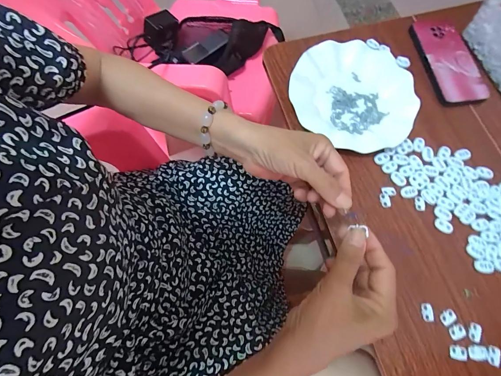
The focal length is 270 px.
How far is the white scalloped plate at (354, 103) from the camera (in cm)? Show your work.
Edge pixels: (288, 98), (419, 98)
Actual size across the line of sight ≈ 19.4 cm
Size in the image = 419 − 288 = 131 px
Distance from the camera = focal length × actual size / size in the image = 270 × 19.4 / 131 = 40.0 cm
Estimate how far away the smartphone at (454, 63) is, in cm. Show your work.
Edge pixels: (428, 21), (466, 104)
Actual size across the line of sight ≈ 15.1 cm
Size in the image = √((466 − 428)² + (104 − 21)²) = 91 px
Distance from the camera = focal length × actual size / size in the image = 270 × 15.1 / 91 = 44.8 cm
